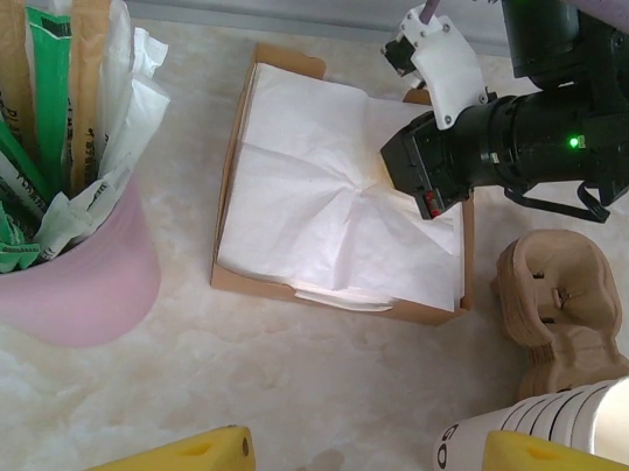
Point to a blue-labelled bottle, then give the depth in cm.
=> Not in frame
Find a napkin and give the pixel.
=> <315, 198>
